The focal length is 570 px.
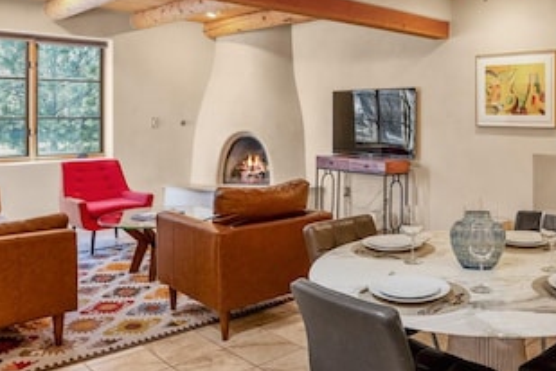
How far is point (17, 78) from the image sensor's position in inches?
268

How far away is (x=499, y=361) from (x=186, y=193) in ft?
19.2

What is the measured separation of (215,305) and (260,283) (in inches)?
11.6

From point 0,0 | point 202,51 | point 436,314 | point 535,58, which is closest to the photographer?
point 436,314

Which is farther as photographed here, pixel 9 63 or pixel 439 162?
pixel 9 63

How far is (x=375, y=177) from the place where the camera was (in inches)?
237

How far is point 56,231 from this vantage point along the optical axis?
3560 mm

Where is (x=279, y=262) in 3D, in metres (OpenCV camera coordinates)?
(0.03, 0.48, 3.80)

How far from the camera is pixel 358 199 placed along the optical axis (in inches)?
246

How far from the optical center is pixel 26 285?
3483 millimetres

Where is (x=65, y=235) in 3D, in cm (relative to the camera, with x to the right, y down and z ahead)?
(-116, 26, 356)

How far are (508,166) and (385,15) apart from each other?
165cm

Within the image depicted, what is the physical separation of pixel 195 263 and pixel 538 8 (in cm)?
324

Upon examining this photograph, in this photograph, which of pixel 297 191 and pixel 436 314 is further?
pixel 297 191

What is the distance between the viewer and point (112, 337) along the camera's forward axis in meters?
3.83

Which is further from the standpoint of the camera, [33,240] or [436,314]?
[33,240]

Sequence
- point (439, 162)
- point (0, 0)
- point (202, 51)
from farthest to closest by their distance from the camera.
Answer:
point (202, 51), point (0, 0), point (439, 162)

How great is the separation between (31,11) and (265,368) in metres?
5.08

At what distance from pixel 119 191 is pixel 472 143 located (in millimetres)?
3800

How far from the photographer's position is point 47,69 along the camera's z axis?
6940 millimetres

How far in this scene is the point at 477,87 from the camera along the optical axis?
15.5ft

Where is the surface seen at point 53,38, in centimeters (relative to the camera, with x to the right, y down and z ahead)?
(-244, -166, 682)

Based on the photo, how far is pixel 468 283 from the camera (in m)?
2.04
